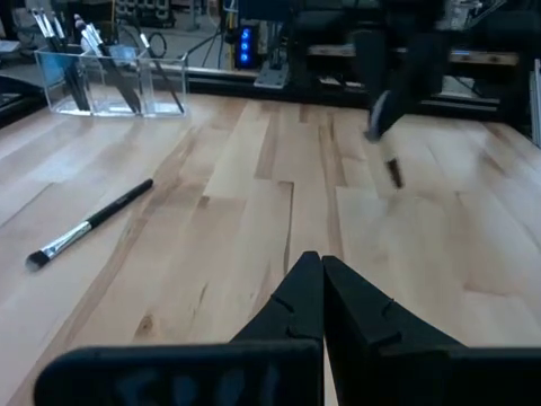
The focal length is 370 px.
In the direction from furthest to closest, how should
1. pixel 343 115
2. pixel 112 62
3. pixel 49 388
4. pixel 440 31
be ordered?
pixel 343 115 → pixel 112 62 → pixel 440 31 → pixel 49 388

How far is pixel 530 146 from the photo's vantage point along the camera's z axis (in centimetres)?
51.6

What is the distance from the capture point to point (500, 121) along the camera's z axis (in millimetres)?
597

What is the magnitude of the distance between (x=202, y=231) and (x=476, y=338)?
0.212 m

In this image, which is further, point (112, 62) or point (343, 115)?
point (343, 115)

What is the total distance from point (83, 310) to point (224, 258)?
0.096 meters

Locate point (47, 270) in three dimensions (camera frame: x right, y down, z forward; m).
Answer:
(-0.152, 0.046, 0.256)

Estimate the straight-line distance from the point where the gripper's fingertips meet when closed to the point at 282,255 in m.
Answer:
0.175

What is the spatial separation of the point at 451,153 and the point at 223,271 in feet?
1.194

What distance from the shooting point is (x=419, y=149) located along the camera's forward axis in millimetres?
477

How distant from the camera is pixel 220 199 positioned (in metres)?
0.346

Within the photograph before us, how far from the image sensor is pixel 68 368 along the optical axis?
3.6cm

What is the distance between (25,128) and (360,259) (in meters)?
0.429

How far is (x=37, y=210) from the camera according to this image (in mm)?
314

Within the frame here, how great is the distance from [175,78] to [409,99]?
1.126ft

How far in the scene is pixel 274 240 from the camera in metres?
0.297

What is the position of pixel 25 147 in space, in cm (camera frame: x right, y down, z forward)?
(-26.8, -6.1, 41.4)

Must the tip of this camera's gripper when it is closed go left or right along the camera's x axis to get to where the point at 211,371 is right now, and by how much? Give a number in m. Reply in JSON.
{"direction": "left", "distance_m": 0.022}

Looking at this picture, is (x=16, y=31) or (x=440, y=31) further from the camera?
(x=16, y=31)

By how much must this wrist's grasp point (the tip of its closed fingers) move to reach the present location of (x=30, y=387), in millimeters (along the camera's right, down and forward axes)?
(-136, 72, 79)

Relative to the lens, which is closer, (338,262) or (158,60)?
(338,262)

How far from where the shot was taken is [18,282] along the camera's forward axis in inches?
9.69

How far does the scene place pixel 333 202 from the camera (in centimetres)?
35.1

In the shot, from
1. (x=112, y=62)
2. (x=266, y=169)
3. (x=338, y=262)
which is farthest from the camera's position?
(x=112, y=62)

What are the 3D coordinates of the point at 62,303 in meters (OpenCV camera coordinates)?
(-0.129, 0.063, 0.232)

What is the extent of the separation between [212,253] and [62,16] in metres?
0.426

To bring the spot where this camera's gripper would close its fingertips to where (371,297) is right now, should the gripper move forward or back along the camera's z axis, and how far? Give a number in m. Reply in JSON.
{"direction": "back", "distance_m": 0.033}
